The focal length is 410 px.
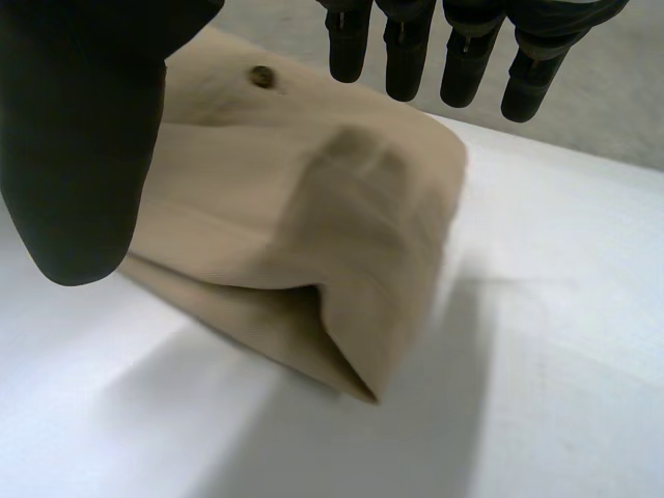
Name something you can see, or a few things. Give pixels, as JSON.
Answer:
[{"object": "folded cloth", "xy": [311, 209]}, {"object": "small button", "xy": [263, 75]}]

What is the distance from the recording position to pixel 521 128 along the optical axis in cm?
65.6
